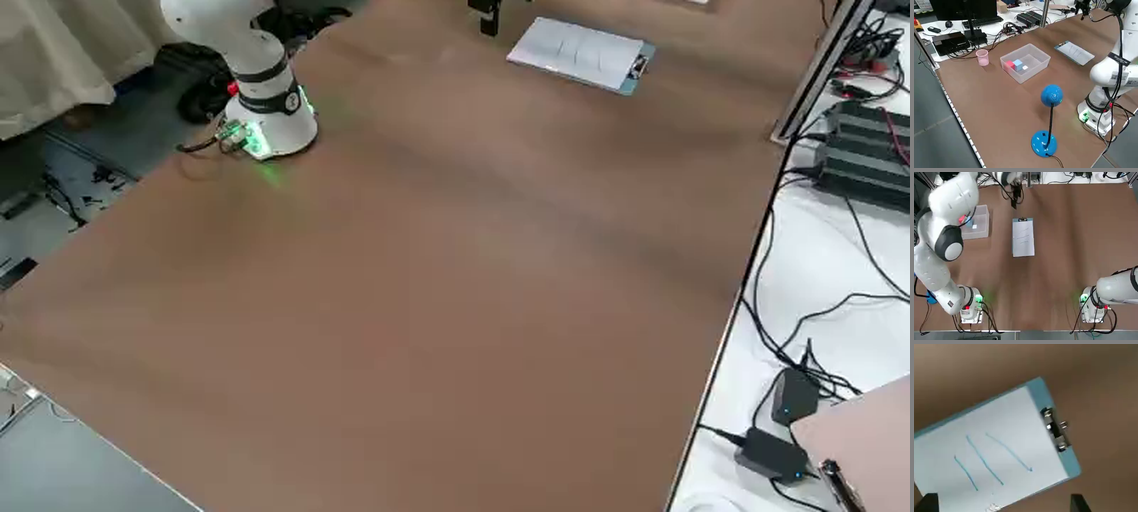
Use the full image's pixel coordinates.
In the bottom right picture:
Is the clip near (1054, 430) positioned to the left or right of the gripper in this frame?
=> right
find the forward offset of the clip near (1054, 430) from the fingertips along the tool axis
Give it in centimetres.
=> 31.2 centimeters
